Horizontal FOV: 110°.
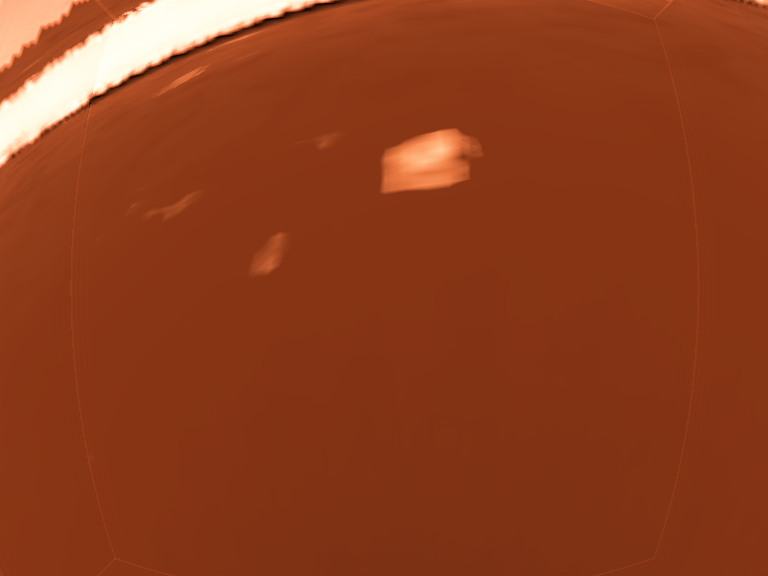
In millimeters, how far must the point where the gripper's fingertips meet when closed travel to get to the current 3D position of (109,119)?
149

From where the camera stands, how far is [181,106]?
118 mm

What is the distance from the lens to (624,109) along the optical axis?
6.0cm

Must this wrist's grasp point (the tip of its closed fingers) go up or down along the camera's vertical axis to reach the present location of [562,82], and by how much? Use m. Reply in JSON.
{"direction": "up", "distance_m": 0.020}

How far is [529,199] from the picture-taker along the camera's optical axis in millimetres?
49

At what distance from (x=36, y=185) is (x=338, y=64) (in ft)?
0.472

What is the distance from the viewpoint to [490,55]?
8.7 cm

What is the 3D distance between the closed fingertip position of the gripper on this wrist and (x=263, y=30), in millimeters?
152

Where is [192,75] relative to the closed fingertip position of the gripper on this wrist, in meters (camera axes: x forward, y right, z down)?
(0.023, -0.089, -0.075)

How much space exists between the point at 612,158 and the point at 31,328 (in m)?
0.108

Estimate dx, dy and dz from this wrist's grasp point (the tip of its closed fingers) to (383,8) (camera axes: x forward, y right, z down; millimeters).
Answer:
(26, 0, -107)

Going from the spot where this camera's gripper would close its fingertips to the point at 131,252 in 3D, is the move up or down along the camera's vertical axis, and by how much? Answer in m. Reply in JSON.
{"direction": "down", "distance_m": 0.017}

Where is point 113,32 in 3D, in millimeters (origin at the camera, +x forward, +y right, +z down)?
(231, -226, -214)

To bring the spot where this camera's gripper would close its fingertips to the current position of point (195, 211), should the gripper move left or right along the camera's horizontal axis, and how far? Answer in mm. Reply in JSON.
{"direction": "left", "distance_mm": 34}

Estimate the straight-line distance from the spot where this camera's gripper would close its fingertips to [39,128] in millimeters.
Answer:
418

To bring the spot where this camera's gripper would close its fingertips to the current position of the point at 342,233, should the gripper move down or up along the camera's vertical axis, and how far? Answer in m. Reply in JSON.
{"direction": "down", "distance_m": 0.016}

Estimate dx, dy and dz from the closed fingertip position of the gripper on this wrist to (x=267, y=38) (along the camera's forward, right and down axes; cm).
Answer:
(3.4, -5.7, -9.9)

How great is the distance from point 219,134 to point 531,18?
0.108 m

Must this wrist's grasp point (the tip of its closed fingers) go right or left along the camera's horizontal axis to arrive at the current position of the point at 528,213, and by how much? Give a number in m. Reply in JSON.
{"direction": "right", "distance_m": 0.018}

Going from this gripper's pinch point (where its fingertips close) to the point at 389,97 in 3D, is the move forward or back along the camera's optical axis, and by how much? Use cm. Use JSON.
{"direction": "back", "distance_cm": 5.1}
